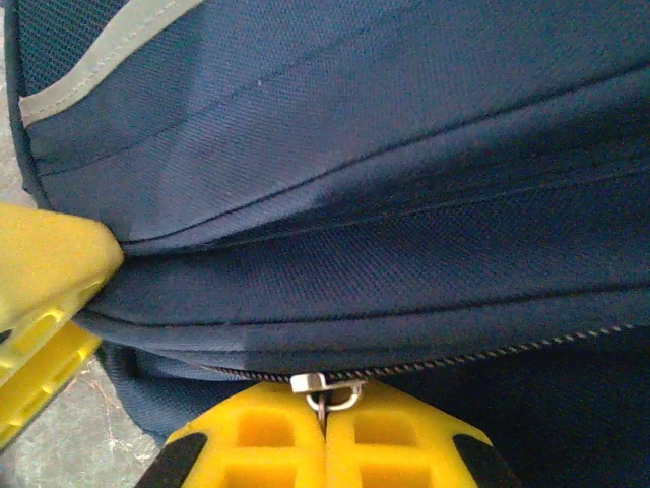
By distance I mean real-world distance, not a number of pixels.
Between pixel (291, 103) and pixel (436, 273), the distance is 5.1 cm.
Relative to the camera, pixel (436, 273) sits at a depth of 8.3 cm.
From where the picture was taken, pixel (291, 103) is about 9.4 cm away.
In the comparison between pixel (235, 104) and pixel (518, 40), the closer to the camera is pixel (518, 40).
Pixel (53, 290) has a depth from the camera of 8.8 cm.
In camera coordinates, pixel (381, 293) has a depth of 8.4 cm.
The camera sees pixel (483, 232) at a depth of 8.5 cm.
